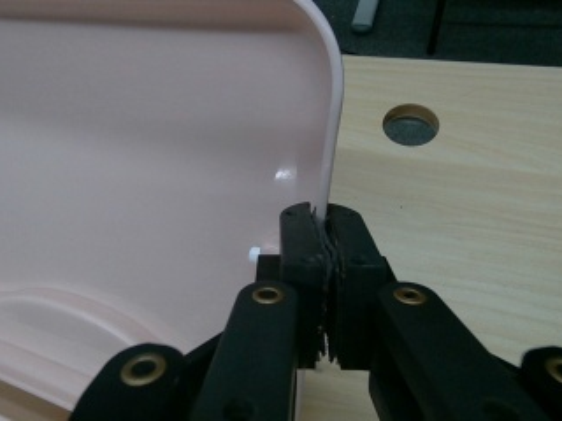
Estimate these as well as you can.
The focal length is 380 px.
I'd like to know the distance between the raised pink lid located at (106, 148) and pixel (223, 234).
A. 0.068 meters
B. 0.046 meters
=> A
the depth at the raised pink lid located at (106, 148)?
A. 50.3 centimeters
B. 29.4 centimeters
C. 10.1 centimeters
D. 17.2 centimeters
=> D
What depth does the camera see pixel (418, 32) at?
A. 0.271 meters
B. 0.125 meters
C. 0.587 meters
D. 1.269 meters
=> D
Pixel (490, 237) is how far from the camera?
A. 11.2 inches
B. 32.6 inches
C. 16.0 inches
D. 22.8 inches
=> A
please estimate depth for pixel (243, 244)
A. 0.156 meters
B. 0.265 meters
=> A
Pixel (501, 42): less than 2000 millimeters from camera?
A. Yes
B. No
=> A
